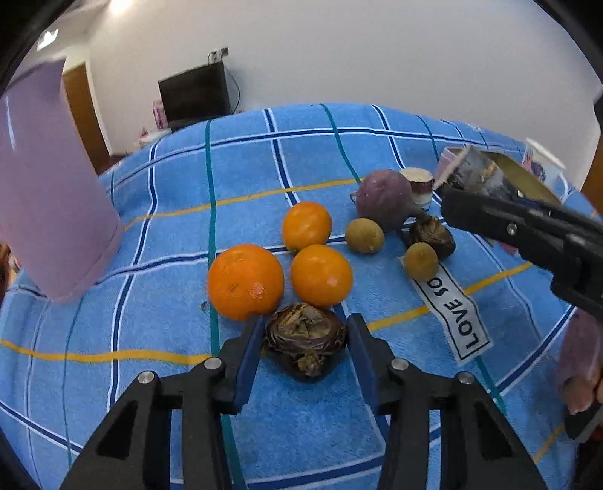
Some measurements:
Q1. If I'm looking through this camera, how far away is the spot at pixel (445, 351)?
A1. 11.7 centimetres from the camera.

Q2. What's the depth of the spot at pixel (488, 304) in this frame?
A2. It's roughly 13.4 centimetres from the lens.

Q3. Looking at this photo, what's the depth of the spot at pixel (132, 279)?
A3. Around 15.5 centimetres.

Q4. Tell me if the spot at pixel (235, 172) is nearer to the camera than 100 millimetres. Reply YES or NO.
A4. NO

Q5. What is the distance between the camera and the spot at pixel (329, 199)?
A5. Around 22.1 centimetres.

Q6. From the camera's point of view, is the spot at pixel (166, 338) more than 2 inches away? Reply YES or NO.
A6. YES

